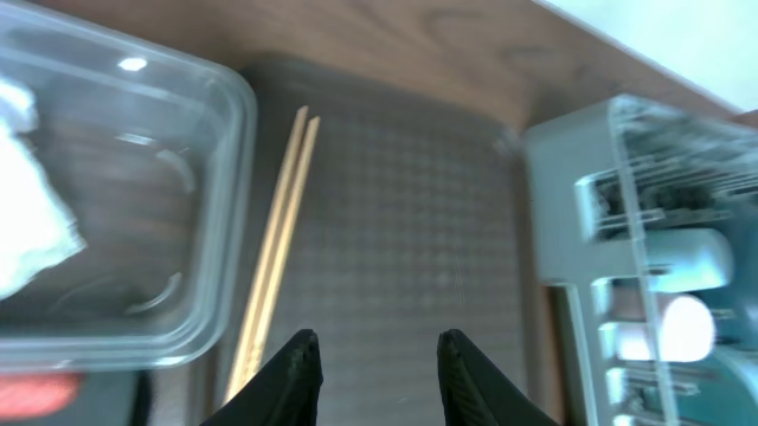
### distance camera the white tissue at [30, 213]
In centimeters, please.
19.5 cm

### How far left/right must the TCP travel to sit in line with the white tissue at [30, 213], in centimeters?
17.9 cm left

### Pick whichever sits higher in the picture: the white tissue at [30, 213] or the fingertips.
the white tissue at [30, 213]

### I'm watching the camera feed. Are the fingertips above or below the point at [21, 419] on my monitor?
above

